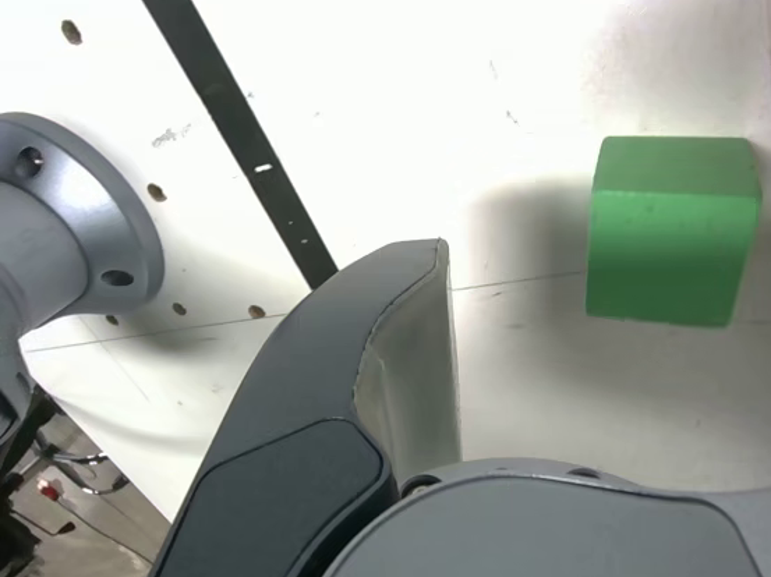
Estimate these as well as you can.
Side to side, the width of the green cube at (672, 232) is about 3.9 cm.
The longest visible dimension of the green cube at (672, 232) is 5.5 cm.
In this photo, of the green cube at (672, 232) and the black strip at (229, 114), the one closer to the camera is the green cube.
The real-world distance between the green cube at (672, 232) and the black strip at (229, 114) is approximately 16.4 cm.
